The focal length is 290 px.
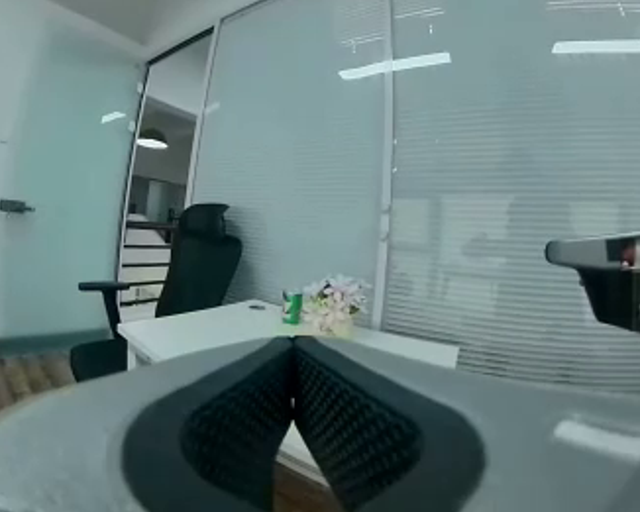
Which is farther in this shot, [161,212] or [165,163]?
[161,212]

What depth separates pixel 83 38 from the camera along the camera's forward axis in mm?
1423

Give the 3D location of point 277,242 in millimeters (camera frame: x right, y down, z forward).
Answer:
(-186, -59, 1298)

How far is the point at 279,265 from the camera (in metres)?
1.295

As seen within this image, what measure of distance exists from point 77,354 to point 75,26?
7.471ft

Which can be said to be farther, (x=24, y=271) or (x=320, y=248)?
(x=24, y=271)

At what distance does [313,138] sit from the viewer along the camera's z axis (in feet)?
3.907

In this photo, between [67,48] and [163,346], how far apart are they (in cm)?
231.4

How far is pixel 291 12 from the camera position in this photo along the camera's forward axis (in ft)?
3.991

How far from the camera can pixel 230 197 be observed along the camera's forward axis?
4.687 feet

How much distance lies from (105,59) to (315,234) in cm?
220.2

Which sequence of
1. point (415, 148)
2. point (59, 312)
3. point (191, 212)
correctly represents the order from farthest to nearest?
1. point (59, 312)
2. point (191, 212)
3. point (415, 148)

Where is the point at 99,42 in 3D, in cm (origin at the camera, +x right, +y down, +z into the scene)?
(-171.8, -160.0, 153.8)

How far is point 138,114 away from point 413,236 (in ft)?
7.628

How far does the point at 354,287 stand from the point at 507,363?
572 millimetres

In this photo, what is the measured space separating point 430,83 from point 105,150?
2250mm

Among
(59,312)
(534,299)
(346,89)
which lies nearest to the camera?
(534,299)

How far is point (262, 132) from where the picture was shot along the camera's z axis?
4.344 feet

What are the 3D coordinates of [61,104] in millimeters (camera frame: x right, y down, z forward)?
(-1823, -992, 1452)

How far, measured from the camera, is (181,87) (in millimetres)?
1839

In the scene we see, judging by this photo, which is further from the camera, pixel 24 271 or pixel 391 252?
pixel 24 271

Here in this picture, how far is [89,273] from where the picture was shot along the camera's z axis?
6.209 feet

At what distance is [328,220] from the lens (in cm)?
117.5
